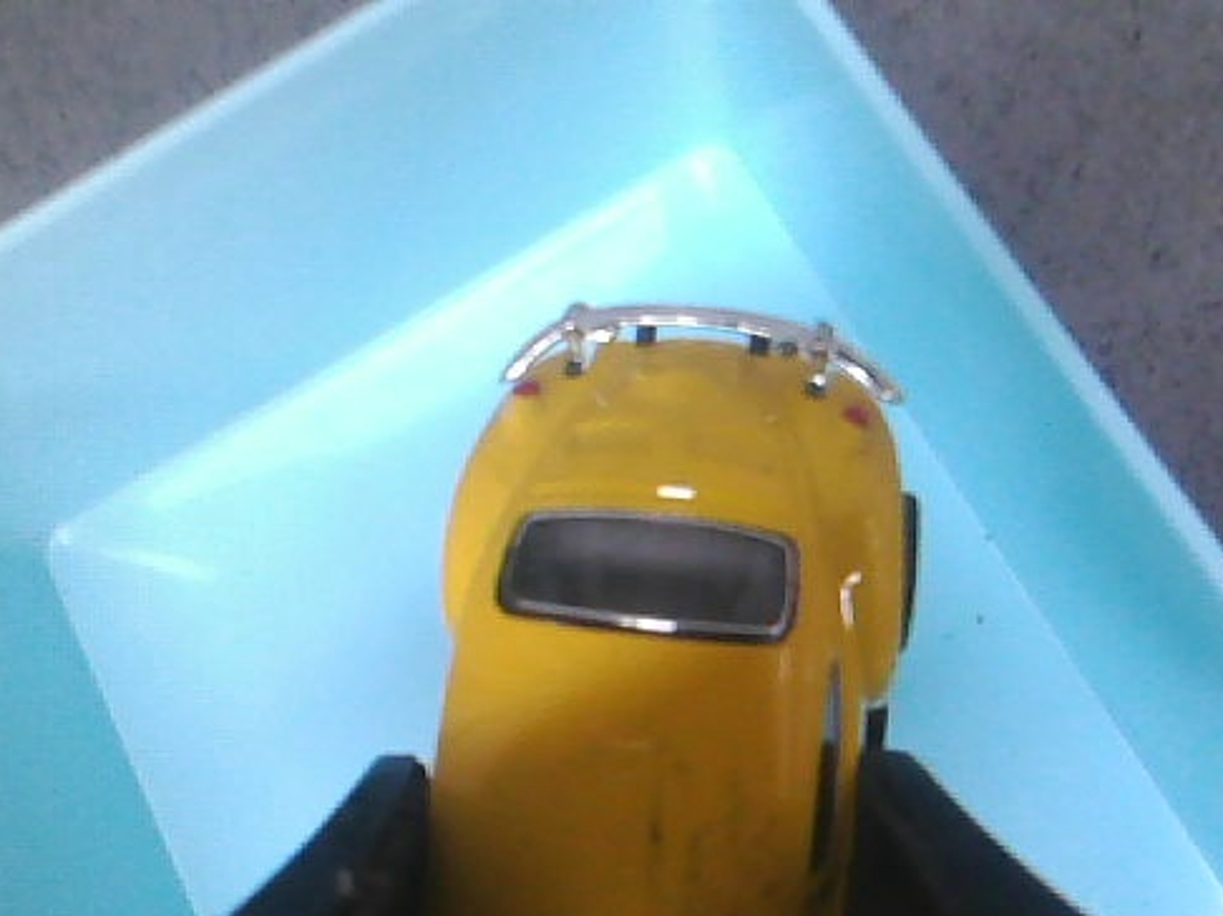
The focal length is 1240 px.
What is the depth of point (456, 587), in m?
0.12
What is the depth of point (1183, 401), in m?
0.29
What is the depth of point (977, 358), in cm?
23.8
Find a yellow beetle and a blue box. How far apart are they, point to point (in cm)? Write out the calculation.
Yellow beetle: at (663, 758), depth ~ 10.2 cm
Blue box: at (137, 655), depth ~ 32.0 cm
Difference across the image ~ 13.1 cm
Depth difference = 32.0 - 10.2 = 21.8 cm
Total distance = sqrt(difference across the image**2 + depth difference**2) = sqrt(13.1**2 + 21.8**2) = 25.4 cm
